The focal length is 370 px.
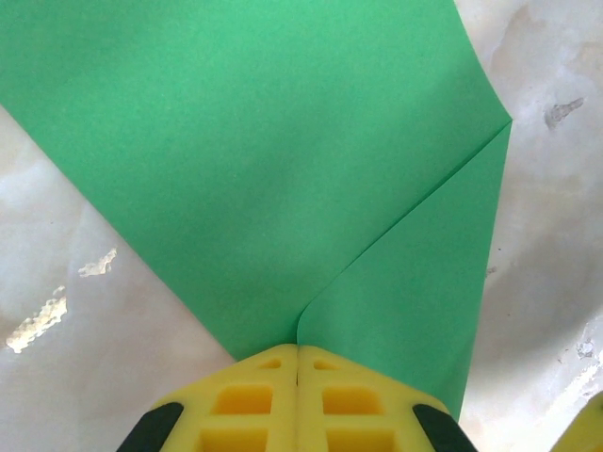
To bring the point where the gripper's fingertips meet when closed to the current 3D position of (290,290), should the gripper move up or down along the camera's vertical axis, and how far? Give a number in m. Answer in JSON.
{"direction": "up", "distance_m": 0.019}

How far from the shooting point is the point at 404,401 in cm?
6.5

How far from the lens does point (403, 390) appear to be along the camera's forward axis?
0.225 feet

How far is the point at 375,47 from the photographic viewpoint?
0.287 feet

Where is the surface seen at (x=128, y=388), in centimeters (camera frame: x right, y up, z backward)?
(-3.9, -3.7, -8.5)

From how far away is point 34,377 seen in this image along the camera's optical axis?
0.08 meters

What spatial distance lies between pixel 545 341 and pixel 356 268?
0.07m

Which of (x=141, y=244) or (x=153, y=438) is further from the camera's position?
(x=141, y=244)

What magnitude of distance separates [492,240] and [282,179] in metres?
0.07

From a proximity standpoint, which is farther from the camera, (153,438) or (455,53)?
(455,53)

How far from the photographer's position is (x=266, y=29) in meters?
0.08

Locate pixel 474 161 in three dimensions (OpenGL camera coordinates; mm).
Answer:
(49, 18, -100)

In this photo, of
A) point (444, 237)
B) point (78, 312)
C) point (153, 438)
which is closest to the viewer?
point (153, 438)

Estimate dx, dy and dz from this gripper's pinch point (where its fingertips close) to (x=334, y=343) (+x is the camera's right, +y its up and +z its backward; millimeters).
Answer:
(9, 4, -3)

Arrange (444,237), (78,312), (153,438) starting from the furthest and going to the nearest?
1. (444,237)
2. (78,312)
3. (153,438)

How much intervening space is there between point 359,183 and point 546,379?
0.314 ft

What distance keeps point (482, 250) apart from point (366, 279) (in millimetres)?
37

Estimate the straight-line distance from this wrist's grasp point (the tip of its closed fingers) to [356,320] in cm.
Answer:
1.9

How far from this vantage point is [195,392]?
0.223 ft

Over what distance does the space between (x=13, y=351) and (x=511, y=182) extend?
5.13 inches

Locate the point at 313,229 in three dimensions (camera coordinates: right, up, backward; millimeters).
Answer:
(4, 0, -91)

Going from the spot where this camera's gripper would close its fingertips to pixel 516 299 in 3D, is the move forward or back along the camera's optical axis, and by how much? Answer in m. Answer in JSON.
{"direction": "forward", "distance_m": 0.019}

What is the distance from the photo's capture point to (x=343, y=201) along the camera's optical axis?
0.09 m

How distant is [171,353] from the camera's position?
0.284 ft

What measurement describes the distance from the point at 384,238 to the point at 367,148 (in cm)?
2.4

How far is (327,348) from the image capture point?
9.7 centimetres

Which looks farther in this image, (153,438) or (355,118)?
(355,118)
